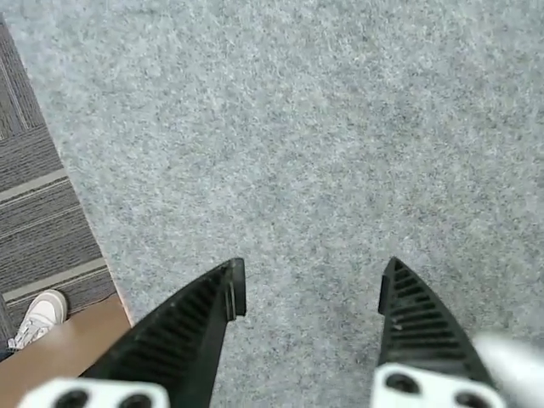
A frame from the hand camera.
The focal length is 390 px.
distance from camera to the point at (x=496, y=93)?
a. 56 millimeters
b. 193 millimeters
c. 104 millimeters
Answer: b. 193 millimeters
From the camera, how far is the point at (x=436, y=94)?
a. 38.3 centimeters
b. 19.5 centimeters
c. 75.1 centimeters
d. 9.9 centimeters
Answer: b. 19.5 centimeters
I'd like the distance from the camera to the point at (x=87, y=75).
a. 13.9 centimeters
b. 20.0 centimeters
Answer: b. 20.0 centimeters
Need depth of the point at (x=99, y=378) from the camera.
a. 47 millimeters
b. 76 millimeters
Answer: b. 76 millimeters
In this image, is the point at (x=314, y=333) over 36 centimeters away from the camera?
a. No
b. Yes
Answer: a. No
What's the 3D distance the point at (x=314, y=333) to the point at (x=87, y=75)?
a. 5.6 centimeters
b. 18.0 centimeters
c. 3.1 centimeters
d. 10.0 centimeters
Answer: b. 18.0 centimeters
